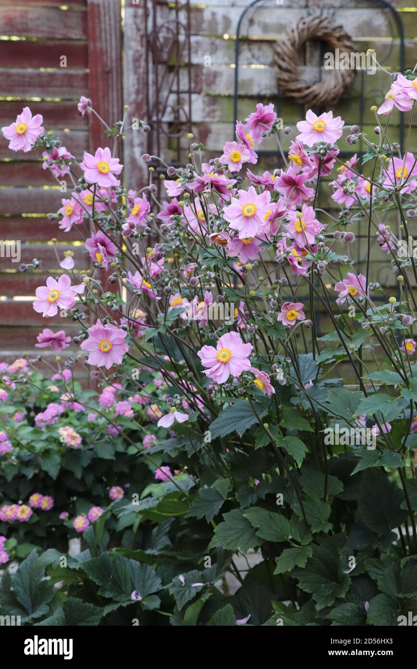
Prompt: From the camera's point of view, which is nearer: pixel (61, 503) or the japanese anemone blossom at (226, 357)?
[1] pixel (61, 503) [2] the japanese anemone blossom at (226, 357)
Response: 2

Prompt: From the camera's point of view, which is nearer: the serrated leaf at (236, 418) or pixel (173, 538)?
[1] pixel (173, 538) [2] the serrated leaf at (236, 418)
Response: 2

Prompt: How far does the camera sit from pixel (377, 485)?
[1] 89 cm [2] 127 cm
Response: 2

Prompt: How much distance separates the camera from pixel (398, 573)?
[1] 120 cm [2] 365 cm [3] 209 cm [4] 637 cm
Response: 1

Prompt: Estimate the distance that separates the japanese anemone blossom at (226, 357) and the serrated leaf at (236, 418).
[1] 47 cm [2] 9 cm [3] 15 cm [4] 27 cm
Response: 2

